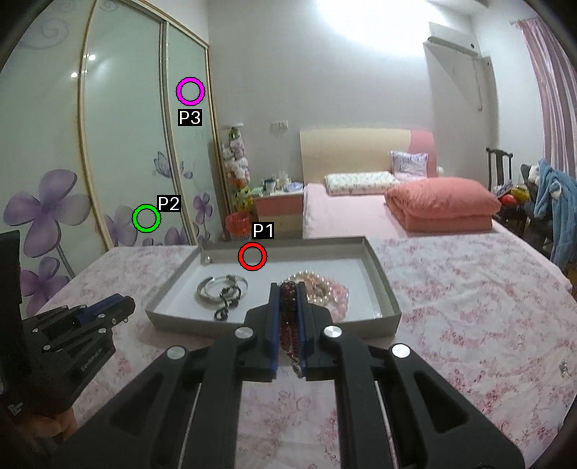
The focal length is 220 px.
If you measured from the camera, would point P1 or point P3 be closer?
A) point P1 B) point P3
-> A
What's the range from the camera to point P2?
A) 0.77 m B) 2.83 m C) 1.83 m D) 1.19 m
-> D
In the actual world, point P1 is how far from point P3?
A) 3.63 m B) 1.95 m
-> B
